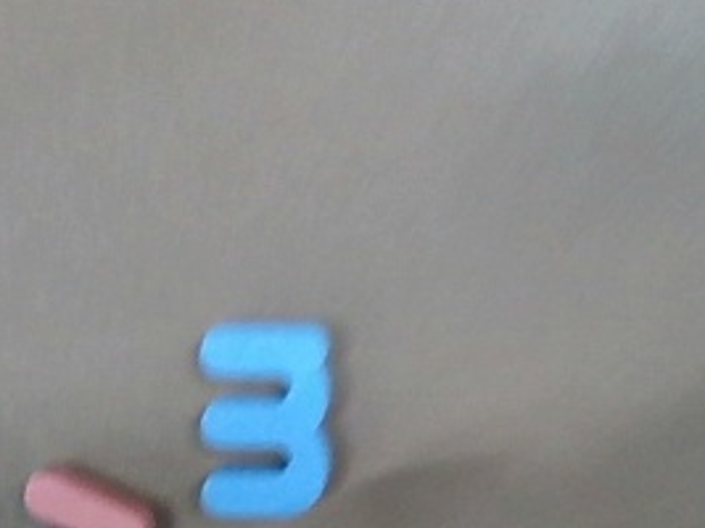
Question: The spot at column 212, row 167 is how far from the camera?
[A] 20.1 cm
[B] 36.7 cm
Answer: [A] 20.1 cm

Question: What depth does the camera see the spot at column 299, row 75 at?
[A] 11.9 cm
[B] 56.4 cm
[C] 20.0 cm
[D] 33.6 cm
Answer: [C] 20.0 cm

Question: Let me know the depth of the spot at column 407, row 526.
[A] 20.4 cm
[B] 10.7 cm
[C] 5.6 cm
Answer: [A] 20.4 cm

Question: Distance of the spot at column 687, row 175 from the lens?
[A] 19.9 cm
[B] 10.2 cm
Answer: [A] 19.9 cm

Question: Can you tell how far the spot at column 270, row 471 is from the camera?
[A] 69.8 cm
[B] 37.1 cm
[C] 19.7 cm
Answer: [C] 19.7 cm

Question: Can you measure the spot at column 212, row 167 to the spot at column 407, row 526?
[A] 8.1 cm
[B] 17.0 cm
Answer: [A] 8.1 cm

